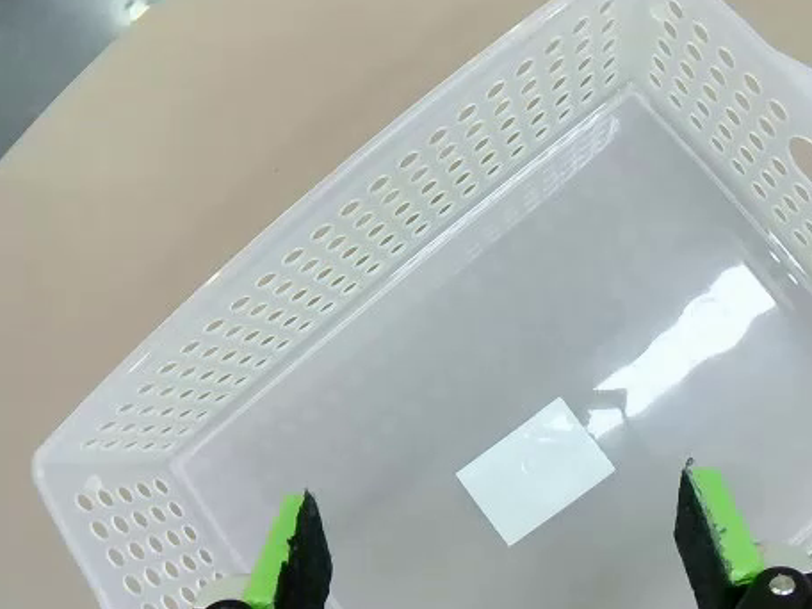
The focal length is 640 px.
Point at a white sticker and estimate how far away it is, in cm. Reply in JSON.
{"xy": [547, 462], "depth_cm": 24.0}
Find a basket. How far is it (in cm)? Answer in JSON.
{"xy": [631, 251], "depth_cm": 24.6}
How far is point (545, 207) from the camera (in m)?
0.25
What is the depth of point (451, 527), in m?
0.24
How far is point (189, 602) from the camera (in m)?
0.21
